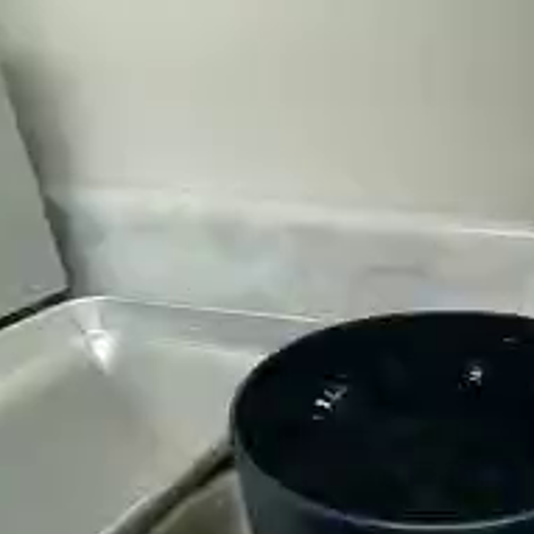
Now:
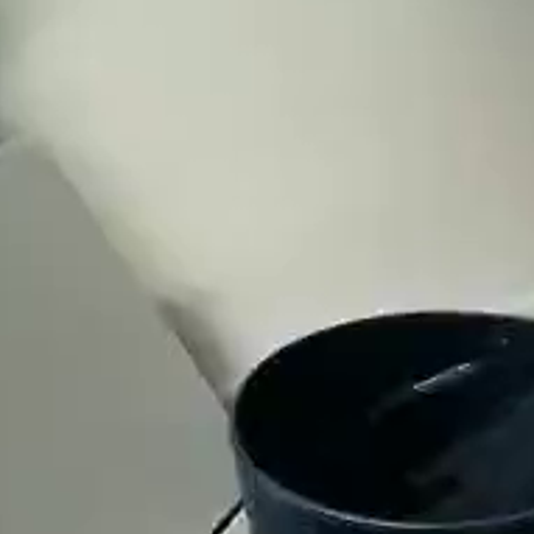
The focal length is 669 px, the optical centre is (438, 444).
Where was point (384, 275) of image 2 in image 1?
[269, 134]
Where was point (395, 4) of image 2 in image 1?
out of view
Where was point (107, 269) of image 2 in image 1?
out of view
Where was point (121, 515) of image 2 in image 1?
out of view
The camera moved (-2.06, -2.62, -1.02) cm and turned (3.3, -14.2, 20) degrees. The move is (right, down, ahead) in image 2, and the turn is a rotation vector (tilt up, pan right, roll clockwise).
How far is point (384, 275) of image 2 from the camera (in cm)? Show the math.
In image 1: (269, 134)
Lens distortion: small
Without the rotation = (269, 134) rotated by (-3.3, 14.2, -20) degrees = (355, 235)
Disparity in y = 235 - 275 = -40 px
Pixels from centre = 235 - 444 = -209 px
Depth = (focal length * move down - pixels from centre * move ahead) / disparity = (669 * (-2.62) - (-209) * (-1.02)) / (-40) = (-1752.78 - 213.18) / (-40) = -1965.96 / (-40) = 49.1 cm
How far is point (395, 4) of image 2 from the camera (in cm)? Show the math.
In image 1: out of view, so can't triangulate
Depth by eye ~ 39.6 cm
